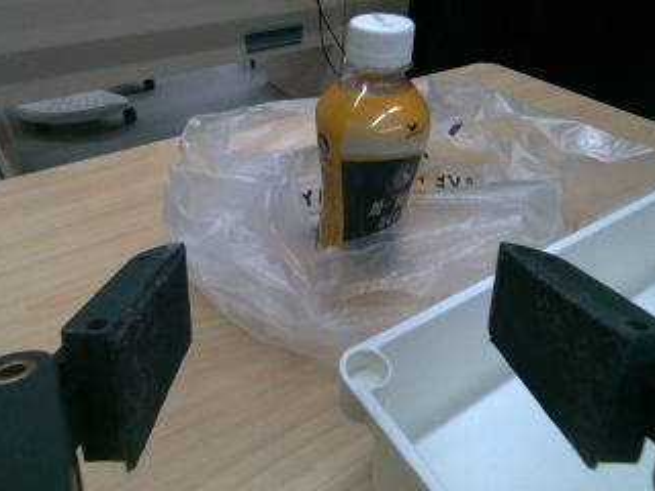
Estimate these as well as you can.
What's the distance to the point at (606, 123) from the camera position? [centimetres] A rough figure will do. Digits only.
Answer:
52
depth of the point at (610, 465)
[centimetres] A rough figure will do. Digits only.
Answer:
22
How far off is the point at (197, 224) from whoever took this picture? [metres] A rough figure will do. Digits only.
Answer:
0.22
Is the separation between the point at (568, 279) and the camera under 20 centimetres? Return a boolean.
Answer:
True
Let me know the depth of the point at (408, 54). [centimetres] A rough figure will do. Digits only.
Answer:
20
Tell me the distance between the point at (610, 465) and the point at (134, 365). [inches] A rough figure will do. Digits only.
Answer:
9
